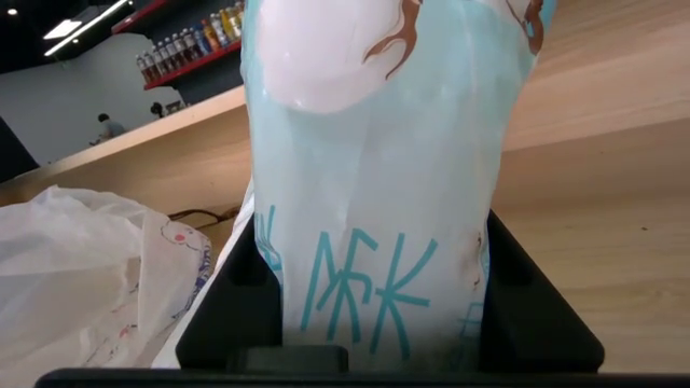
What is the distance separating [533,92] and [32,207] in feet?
1.698

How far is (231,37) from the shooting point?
1963mm

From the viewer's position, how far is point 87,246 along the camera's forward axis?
15.27 inches

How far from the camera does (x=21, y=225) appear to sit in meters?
0.363

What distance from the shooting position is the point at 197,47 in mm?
2044

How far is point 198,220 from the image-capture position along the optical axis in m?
0.579

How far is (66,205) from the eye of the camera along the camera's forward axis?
381 millimetres

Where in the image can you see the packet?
(377, 162)

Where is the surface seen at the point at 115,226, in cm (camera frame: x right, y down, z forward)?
(-25.6, 3.6, 39.6)

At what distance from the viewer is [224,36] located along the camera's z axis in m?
1.968

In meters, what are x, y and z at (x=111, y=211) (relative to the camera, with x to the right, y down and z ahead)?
(-0.267, 0.019, 0.405)

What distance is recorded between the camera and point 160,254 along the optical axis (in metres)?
0.367
